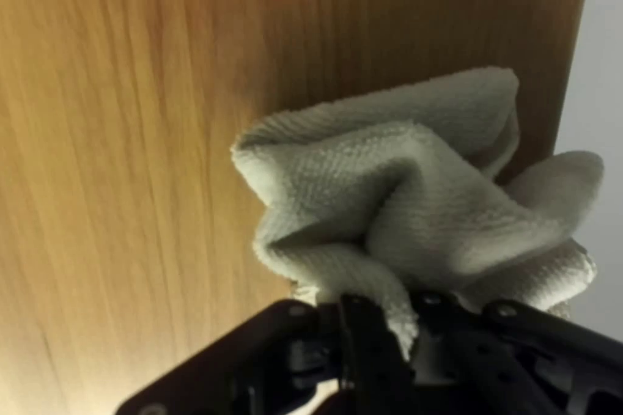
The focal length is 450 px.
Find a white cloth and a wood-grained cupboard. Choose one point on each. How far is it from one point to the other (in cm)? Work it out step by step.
White cloth: pixel (417, 195), depth: about 13.2 cm
Wood-grained cupboard: pixel (75, 184), depth: about 16.7 cm
Offset across the image: about 11.7 cm
Depth offset = 16.7 - 13.2 = 3.5 cm
Total distance = sqrt(offset across the image^2 + depth offset^2) = sqrt(11.7^2 + 3.5^2) = 12.2 cm
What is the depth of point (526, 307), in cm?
12.0
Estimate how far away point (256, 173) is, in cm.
13.6
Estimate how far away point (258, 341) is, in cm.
10.7
